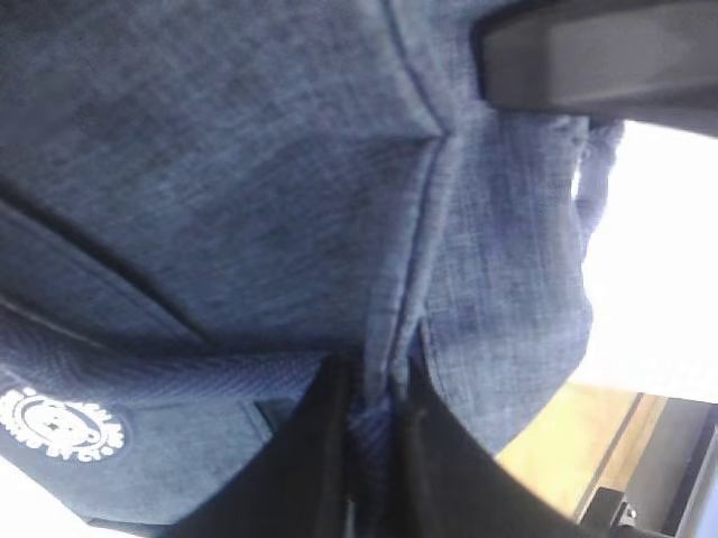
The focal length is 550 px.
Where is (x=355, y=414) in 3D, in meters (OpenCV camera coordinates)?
(-0.001, 0.028, 0.095)

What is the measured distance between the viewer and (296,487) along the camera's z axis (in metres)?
0.07

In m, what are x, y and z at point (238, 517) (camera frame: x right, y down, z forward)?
(-0.014, 0.031, 0.064)

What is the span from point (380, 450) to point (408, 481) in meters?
0.02

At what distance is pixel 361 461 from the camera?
3.67 inches

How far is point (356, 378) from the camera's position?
105mm

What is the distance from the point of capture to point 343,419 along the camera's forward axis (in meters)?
0.09

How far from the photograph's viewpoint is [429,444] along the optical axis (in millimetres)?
83

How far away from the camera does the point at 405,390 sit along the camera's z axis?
99 millimetres

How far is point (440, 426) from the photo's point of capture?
88 mm

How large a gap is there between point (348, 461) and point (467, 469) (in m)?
0.02

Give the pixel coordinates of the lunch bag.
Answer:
(226, 168)

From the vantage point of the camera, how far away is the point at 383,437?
0.09 metres

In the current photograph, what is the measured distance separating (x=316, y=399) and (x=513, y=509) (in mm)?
41
